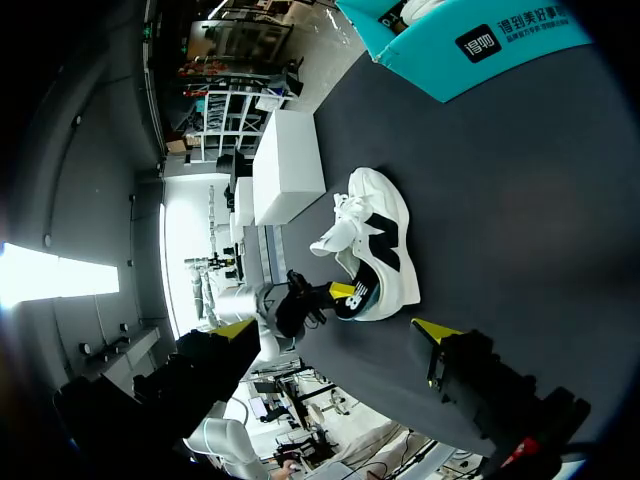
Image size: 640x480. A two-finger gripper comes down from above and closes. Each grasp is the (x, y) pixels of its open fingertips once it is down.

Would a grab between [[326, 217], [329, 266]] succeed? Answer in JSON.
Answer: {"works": true}

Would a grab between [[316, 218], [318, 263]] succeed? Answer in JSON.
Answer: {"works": false, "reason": "misses"}

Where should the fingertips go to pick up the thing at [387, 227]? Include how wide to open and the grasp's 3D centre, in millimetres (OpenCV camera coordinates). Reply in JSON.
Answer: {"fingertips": [[329, 222], [329, 264]], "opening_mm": 70, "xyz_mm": [-9, -3, 347]}

